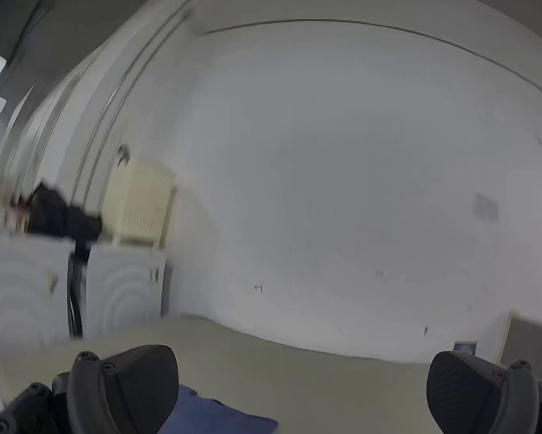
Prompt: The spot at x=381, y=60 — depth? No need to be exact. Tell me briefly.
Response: Its depth is about 1.4 m.

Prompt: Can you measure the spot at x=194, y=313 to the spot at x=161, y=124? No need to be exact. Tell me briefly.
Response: Best guess: 1.6 m.

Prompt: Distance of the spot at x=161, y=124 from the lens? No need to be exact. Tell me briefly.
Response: I'd say 1.8 m.

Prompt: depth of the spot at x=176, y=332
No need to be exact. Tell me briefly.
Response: Maybe 1.0 m.

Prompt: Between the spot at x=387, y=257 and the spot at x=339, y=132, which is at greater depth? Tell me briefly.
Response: The spot at x=339, y=132.

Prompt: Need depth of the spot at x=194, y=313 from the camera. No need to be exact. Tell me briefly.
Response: The depth is 1.3 m.

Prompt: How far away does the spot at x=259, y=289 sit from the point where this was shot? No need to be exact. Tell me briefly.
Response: Close to 1.2 m.

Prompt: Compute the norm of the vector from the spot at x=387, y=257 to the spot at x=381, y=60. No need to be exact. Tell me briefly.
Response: Estimated: 1.5 m.

